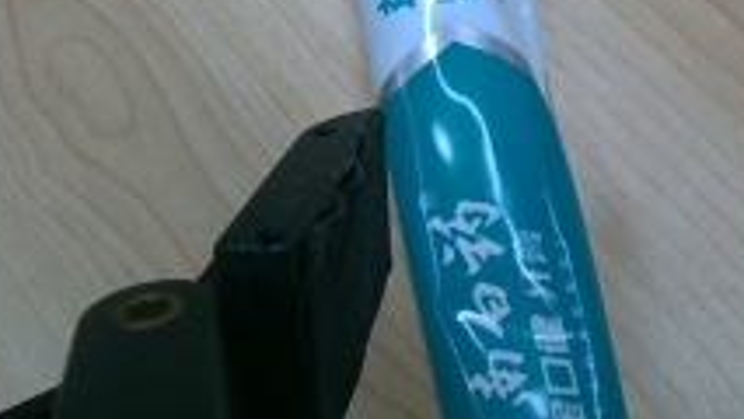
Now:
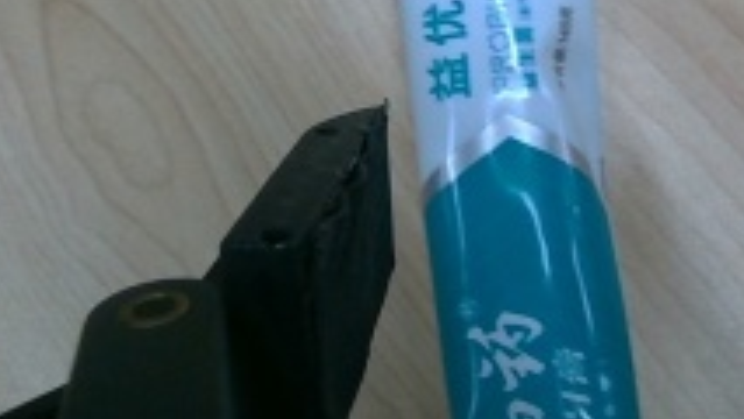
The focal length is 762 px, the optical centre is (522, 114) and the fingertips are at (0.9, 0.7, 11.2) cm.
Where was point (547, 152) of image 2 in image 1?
[489, 53]
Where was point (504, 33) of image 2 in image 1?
out of view
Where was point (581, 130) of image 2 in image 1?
[520, 36]
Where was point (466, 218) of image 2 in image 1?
[417, 118]
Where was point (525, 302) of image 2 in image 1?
[482, 190]
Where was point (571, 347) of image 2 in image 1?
[529, 229]
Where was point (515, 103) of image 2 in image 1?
[456, 10]
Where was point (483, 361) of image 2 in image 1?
[445, 248]
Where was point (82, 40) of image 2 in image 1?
[43, 3]
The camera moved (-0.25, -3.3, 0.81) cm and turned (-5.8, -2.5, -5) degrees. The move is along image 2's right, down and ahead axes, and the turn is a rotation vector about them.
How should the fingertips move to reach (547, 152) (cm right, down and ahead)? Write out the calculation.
In image 1: (489, 53)
Lens distortion: small
With the camera's turn undone = (489, 53) rotated by (5.8, 2.5, 5) degrees = (531, -27)
Shift in y = -27 − 152 = -179 px
Pixels from centre = -27 − 114 = -141 px
Depth = (focal length × move down − pixels from centre × move ahead) ÷ shift = (762 × (-3.3) − (-141) × 0.81) ÷ (-179) = (-2514.6 − (-114.21)) ÷ (-179) = -2400.39 ÷ (-179) = 13.4 cm
Right of the camera = (x − centre x) × depth ÷ focal length = (547 − 522) × 13.4 ÷ 762 = 0.4 cm
Down from the camera = (y − centre y) × depth ÷ focal length = (152 − 114) × 13.4 ÷ 762 = 0.7 cm
From the fingertips = (right, down, depth) − fingertips = (0.4, 0.7, 13.4) − (0.9, 0.7, 11.2) = (-0.5, 0.0, 2.2) cm
Is that point where the fingertips would close? no
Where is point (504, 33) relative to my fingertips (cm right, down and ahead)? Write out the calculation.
In image 1: out of view, so can't triangulate
Depth by eye ≈ 13.7 cm
Right of the camera = (x − centre x) × depth ÷ focal length = (504 − 522) × 13.7 ÷ 762 = -0.3 cm
Down from the camera = (y − centre y) × depth ÷ focal length = (33 − 114) × 13.7 ÷ 762 = -1.5 cm
From the fingertips = (right, down, depth) − fingertips = (-0.3, -1.5, 13.7) − (0.9, 0.7, 11.2) = (-1.2, -2.2, 2.5) cm
Is that point where the fingertips would close? no
